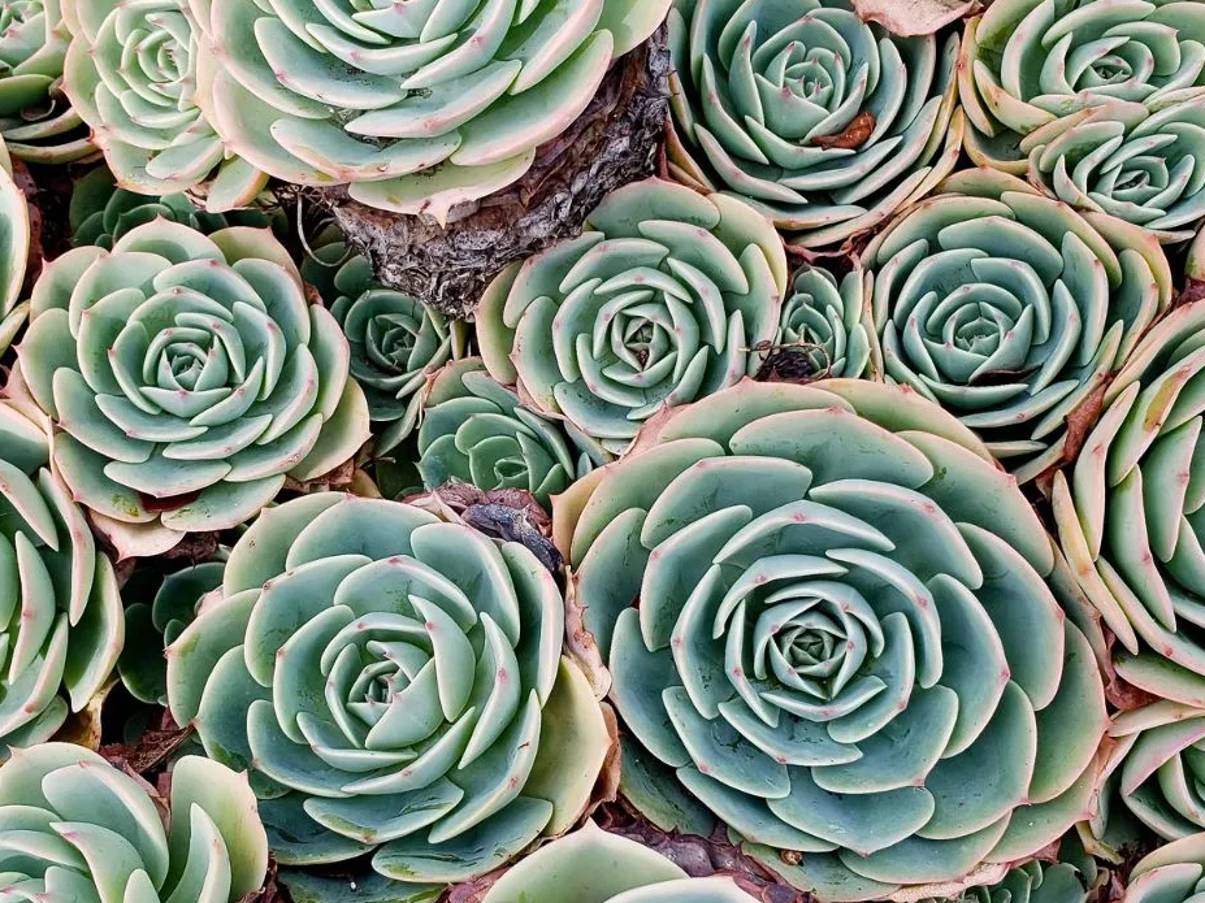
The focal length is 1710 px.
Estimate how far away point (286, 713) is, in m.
0.43
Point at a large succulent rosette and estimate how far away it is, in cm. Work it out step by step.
Position in the image: (836, 637)
Opposite edges: (636, 450), (1052, 837)
Apparent size = √((1052 − 636)² + (837 − 450)²) = 568 px
Actual size ≈ 14.3 cm
Depth = focal length × actual size / apparent size = 1710 × 14.3 / 568 = 43.1 cm
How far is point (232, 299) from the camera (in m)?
0.51
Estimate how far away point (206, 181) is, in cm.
51.7
